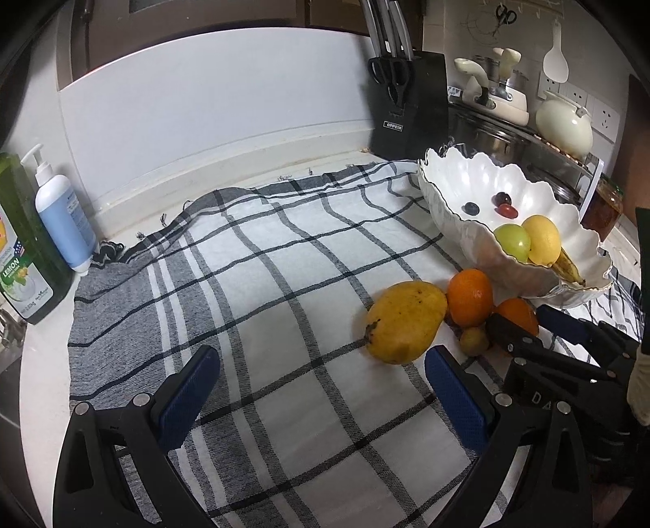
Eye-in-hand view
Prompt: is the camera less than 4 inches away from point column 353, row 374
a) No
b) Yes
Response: a

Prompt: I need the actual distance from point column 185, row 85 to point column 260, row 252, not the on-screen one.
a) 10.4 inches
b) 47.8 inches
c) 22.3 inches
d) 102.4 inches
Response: a

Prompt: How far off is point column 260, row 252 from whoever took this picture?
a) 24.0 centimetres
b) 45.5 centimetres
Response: a

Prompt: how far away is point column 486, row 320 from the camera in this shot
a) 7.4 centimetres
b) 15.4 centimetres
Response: b

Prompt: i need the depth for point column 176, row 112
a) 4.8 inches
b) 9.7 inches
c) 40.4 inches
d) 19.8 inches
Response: b

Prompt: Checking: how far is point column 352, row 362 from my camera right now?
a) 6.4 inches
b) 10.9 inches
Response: a

